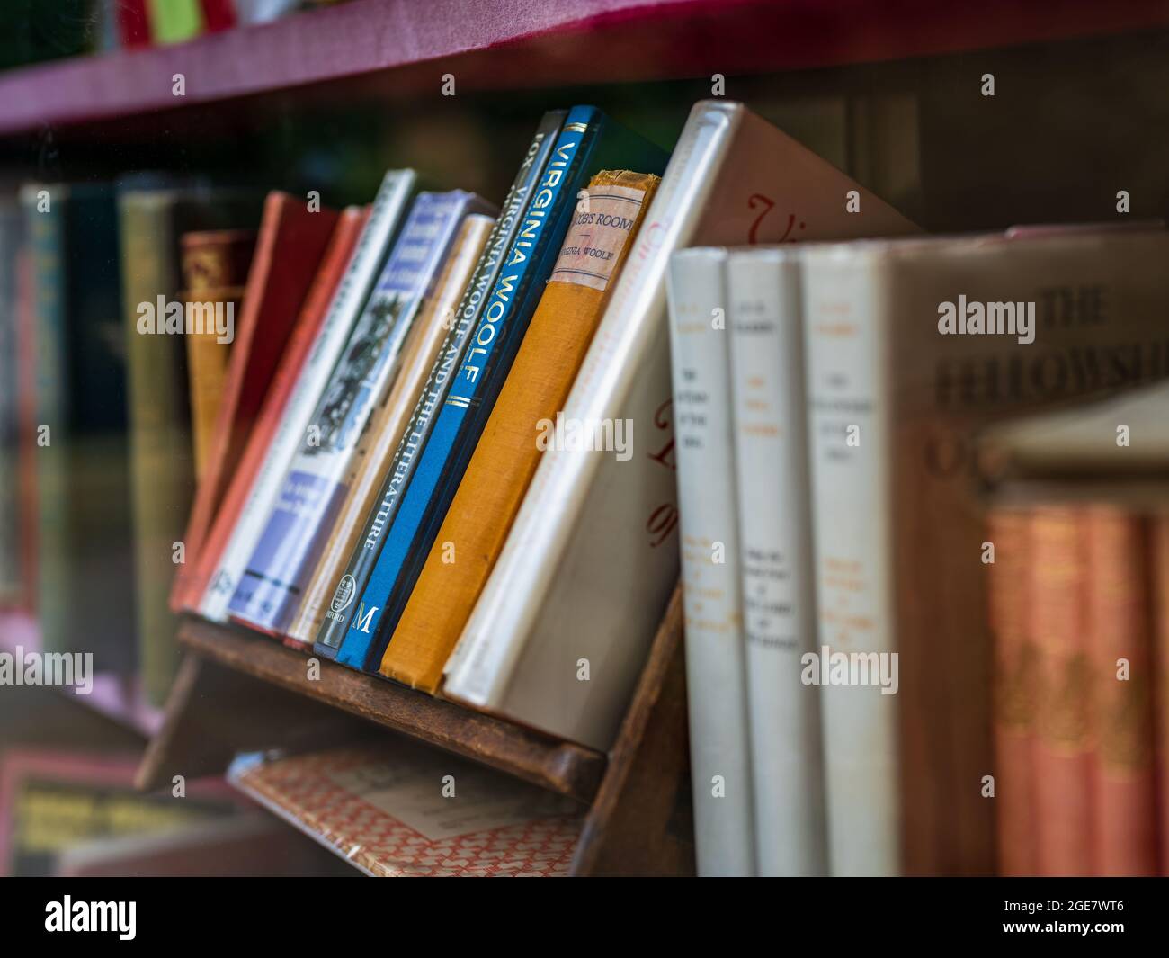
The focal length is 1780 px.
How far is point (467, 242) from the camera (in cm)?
69.8
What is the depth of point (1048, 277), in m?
0.547
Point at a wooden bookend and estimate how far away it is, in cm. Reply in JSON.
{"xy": [338, 703], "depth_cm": 67.9}
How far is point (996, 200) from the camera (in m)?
0.735
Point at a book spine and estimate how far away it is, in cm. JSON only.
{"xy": [778, 559], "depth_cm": 55.3}
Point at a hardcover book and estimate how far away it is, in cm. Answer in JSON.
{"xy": [632, 498], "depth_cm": 61.1}
